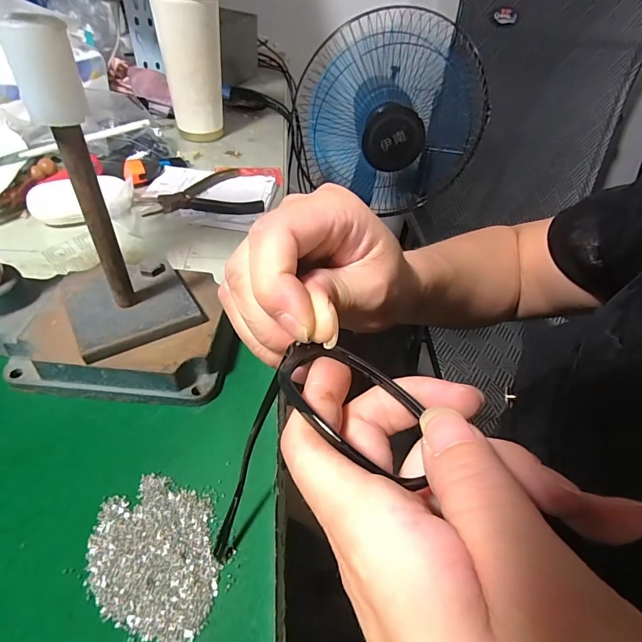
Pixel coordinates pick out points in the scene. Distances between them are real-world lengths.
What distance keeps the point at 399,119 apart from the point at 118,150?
1.325 feet

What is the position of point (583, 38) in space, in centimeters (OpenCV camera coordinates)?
(59.8, -64.3, 89.2)

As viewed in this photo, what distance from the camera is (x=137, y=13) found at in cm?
60.7

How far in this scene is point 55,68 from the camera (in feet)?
0.579

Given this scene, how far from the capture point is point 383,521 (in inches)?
3.61

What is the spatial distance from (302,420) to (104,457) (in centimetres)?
18.8

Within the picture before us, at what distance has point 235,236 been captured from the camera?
42.3 cm

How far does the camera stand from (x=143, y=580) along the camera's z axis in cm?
20.4

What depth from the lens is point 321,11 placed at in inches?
43.73

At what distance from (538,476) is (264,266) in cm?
10.8

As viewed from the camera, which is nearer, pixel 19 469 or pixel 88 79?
pixel 19 469

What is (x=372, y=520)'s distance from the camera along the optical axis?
9.3 centimetres

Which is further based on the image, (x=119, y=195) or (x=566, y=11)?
(x=566, y=11)

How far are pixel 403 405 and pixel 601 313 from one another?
0.485 feet

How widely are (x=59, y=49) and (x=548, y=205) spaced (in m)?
1.147

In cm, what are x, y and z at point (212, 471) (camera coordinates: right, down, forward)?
(-6.8, 9.5, 24.7)

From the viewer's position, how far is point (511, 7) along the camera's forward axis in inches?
33.84

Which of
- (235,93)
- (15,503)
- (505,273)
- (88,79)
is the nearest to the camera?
(15,503)

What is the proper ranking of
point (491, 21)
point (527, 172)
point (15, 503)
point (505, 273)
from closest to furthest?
point (15, 503) → point (505, 273) → point (491, 21) → point (527, 172)

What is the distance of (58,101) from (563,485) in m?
0.254

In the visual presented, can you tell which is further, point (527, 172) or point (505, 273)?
point (527, 172)

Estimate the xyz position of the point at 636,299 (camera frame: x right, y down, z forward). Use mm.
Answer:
(156, -11, 194)

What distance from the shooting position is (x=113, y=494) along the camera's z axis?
232 mm
